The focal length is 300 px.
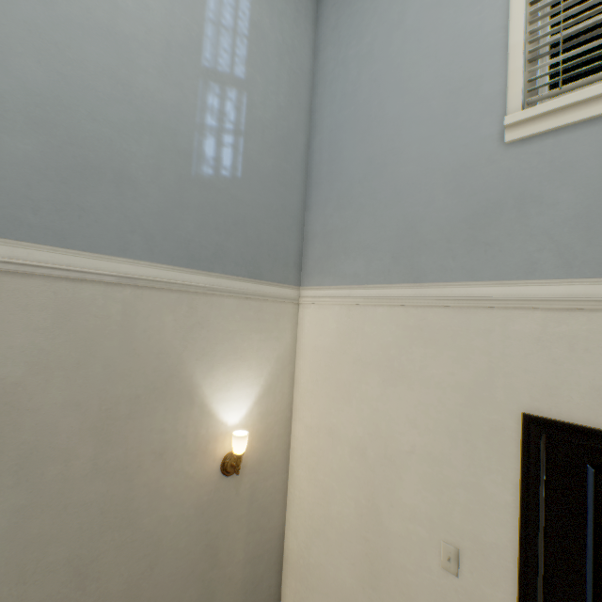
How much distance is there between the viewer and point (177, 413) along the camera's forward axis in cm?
165

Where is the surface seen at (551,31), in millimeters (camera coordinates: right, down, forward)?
(1157, -1244, 1390)

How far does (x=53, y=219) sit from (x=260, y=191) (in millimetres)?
1166

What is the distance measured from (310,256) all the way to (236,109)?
107 cm

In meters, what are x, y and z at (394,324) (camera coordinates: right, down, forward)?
(0.55, 0.14, 1.78)

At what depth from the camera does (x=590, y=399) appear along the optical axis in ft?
3.92

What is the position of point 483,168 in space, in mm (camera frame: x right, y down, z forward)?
(926, -669, 1523)

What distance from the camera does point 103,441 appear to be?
4.58 ft

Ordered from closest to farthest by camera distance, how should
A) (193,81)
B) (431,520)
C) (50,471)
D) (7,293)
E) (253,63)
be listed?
1. (7,293)
2. (50,471)
3. (431,520)
4. (193,81)
5. (253,63)

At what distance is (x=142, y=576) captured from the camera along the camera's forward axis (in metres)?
1.53

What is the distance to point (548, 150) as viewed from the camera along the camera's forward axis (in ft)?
4.42

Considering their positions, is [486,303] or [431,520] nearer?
[486,303]

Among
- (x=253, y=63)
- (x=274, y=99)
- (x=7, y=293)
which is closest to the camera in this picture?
(x=7, y=293)

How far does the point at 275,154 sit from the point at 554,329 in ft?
6.30

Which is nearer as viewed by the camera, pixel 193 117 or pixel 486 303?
pixel 486 303

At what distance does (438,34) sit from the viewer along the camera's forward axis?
174cm

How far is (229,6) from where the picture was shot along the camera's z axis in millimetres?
1863

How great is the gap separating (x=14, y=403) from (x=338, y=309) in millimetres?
1677

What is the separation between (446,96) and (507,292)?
1.14 m

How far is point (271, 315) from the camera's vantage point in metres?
2.13

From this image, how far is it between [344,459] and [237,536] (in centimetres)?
85

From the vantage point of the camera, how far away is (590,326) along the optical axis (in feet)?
3.97

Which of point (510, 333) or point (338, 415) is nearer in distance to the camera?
point (510, 333)
